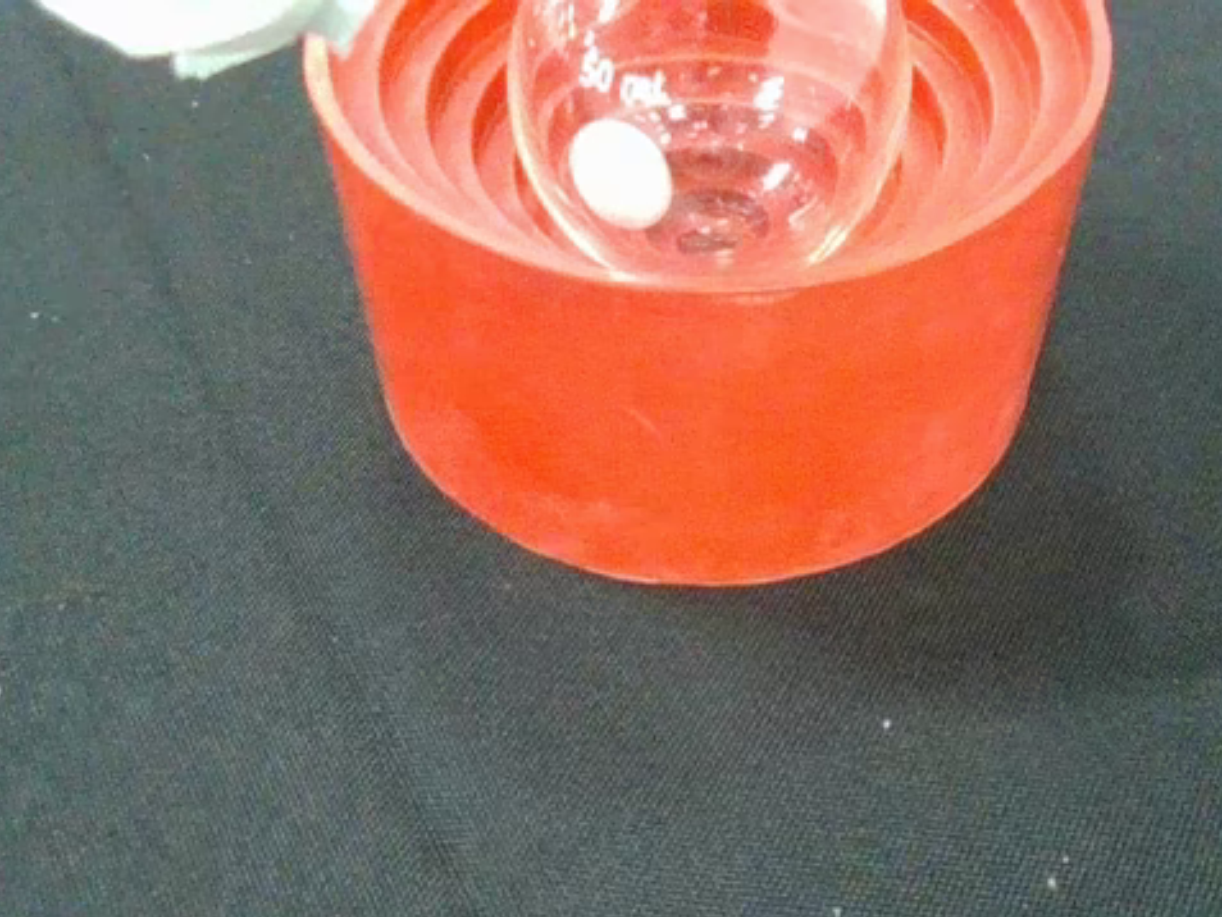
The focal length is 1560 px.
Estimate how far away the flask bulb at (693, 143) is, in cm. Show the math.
Real size ≈ 4.7 cm
Opposite edges: (516, 143), (903, 143)
Size in pixels = 903 - 516 = 387 px
Distance = focal length · real size / size in pixels = 1560 · 4.7 / 387 = 18.9 cm
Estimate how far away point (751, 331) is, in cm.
16.4
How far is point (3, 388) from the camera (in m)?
0.221
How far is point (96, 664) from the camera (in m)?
0.192
